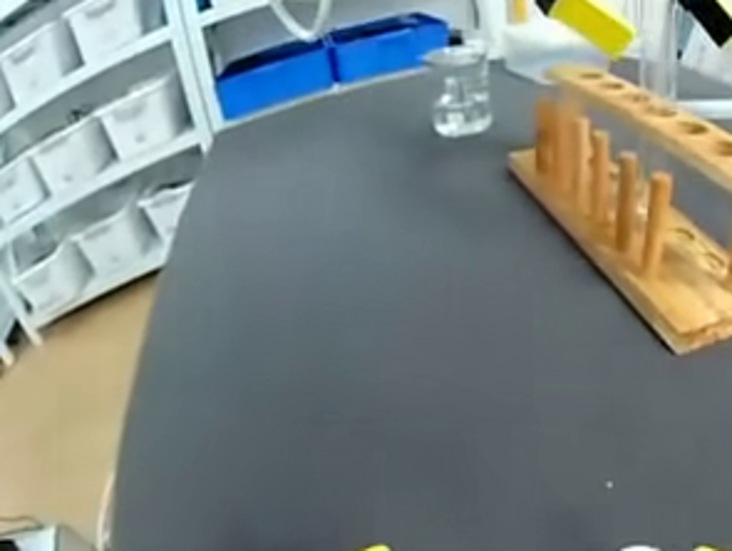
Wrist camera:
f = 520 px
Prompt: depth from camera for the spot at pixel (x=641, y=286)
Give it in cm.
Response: About 24.0 centimeters.

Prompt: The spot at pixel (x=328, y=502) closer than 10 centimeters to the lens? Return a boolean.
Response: false

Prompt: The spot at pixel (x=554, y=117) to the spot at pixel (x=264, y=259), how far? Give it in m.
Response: I'd say 0.226 meters.

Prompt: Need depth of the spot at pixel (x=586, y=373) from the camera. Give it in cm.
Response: About 21.9 centimeters.

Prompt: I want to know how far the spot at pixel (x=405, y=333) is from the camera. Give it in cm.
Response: I'd say 27.6 centimeters.

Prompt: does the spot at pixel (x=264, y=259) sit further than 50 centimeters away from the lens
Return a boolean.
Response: false

